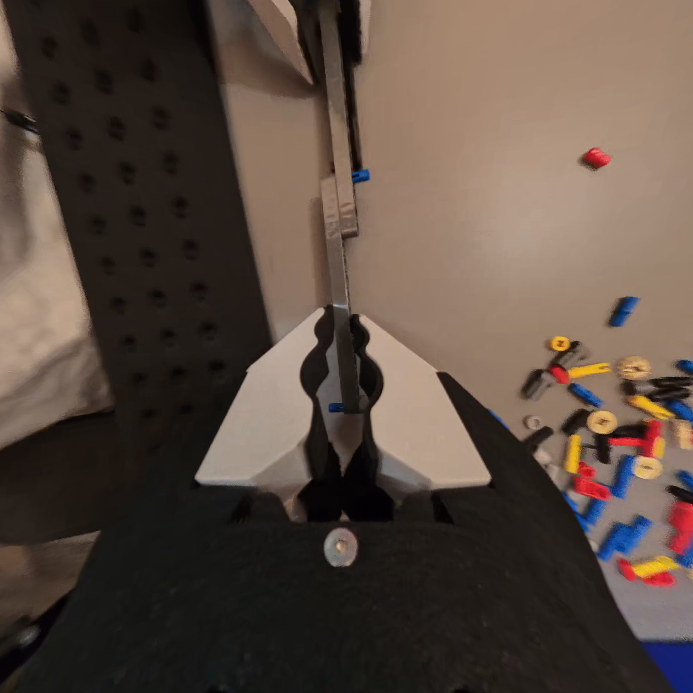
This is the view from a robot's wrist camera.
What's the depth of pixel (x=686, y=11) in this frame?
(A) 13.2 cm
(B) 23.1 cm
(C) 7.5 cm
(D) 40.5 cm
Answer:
(A) 13.2 cm
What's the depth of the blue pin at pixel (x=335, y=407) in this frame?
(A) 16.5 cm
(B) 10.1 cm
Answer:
(A) 16.5 cm
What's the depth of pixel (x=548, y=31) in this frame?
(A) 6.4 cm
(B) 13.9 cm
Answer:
(B) 13.9 cm
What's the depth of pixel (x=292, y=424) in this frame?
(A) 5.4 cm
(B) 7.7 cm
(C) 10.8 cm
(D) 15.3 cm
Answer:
(B) 7.7 cm
